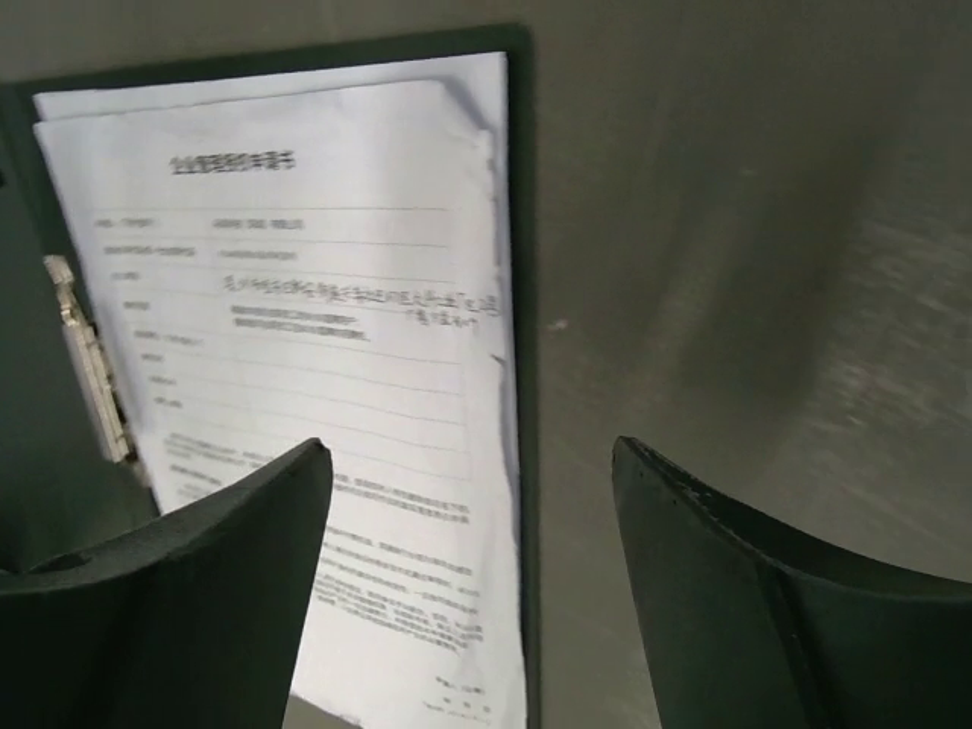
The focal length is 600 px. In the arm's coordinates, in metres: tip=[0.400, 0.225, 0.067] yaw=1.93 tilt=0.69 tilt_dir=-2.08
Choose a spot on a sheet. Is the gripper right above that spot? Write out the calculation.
Sheet: at (295, 277)
Where the gripper would land: (546, 384)
Offset right in the image ≈ -0.099 m
Offset up in the image ≈ 0.026 m
Image right, in the arm's axes = (cos(yaw), sin(yaw)) = (cos(1.93), sin(1.93)) = (-0.352, 0.936)
Image up, in the arm's axes = (-sin(yaw), cos(yaw)) = (-0.936, -0.352)
Move = offset right * image right + offset up * image up = -0.099 * (-0.352, 0.936) + 0.026 * (-0.936, -0.352) = (0.011, -0.102) m
New position = tip + move = (0.400, 0.225) + (0.011, -0.102) = (0.411, 0.123) m
Length of the move = sqrt(0.011^2 + (-0.102)^2) = 0.103 m
Lined up (within 0.02 m)? 0.103 >= 0.02, so no
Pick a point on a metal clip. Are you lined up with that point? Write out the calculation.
Metal clip: at (85, 350)
Where the gripper would land: (546, 384)
Offset right in the image ≈ -0.228 m
Offset up in the image ≈ -0.021 m (measured parallel to the ground, though from here the point appears above the landing spot)
Image right, in the arm's axes = (cos(yaw), sin(yaw)) = (cos(1.93), sin(1.93)) = (-0.352, 0.936)
Image up, in the arm's axes = (-sin(yaw), cos(yaw)) = (-0.936, -0.352)
Move = offset right * image right + offset up * image up = -0.228 * (-0.352, 0.936) + (-0.021) * (-0.936, -0.352) = (0.100, -0.206) m
New position = tip + move = (0.400, 0.225) + (0.100, -0.206) = (0.500, 0.019) m
Length of the move = sqrt(0.100^2 + (-0.206)^2) = 0.229 m
Lined up (within 0.02 m)? 0.229 >= 0.02, so no
